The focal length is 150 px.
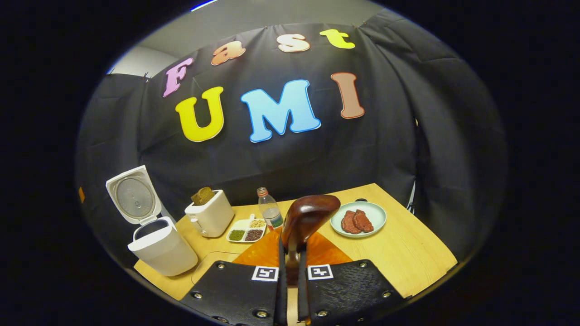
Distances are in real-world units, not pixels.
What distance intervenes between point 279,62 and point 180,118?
2.237ft

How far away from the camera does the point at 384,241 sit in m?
0.316

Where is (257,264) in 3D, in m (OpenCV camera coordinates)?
(-0.021, 0.070, 0.070)

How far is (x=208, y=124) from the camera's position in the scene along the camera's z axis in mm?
683

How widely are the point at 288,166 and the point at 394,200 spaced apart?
0.546 meters

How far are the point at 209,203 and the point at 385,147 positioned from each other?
0.931 metres

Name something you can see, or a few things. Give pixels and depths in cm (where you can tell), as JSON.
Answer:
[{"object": "plate", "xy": [374, 210], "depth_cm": 46.1}, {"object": "rice cooker", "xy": [163, 246]}, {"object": "white toaster", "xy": [211, 217], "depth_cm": 49.6}, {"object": "small bottle", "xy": [270, 213], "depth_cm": 42.4}, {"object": "wooden table", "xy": [407, 253]}, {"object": "dark wooden spoon", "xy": [310, 217], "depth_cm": 7.4}]

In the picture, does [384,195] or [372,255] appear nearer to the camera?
[372,255]

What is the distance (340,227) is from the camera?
439mm

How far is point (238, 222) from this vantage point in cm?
58.7

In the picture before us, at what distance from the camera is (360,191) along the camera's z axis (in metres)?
0.661

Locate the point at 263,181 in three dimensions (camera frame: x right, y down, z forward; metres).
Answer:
(-0.146, 0.097, 0.765)

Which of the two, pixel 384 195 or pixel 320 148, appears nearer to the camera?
pixel 384 195

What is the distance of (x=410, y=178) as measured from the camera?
2.107 feet

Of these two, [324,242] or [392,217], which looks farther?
[392,217]

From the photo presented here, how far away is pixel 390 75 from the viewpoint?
0.520 m

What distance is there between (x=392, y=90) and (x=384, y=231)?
786 millimetres

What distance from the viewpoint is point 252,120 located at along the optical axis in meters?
0.681
